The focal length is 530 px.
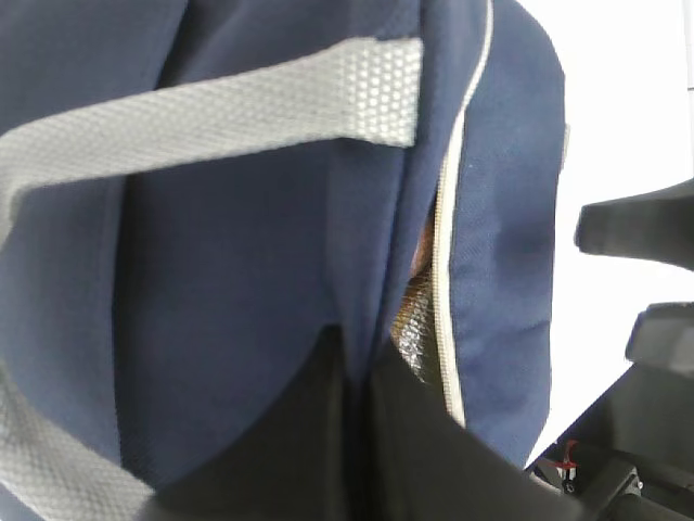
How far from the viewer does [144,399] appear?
13.8 centimetres

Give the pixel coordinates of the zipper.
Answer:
(442, 284)

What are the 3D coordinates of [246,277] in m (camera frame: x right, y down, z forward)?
(-0.025, 0.009, 0.134)

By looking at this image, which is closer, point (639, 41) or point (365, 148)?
point (365, 148)

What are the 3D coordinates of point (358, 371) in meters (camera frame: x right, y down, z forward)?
(0.002, 0.025, 0.103)

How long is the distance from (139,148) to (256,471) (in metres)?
0.07

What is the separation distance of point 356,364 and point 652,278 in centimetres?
60.3

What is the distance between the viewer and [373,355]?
0.10 meters

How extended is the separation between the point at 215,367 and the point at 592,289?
486 millimetres

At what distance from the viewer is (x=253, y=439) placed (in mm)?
73

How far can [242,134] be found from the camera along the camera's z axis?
10.5cm

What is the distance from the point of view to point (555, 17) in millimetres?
465

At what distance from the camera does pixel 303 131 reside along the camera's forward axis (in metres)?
0.10

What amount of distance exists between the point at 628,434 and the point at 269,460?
1.37m

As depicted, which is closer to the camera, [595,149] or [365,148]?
[365,148]

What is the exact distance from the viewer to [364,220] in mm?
107

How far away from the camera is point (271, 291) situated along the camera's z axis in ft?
0.43

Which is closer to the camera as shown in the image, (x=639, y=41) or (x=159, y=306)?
(x=159, y=306)
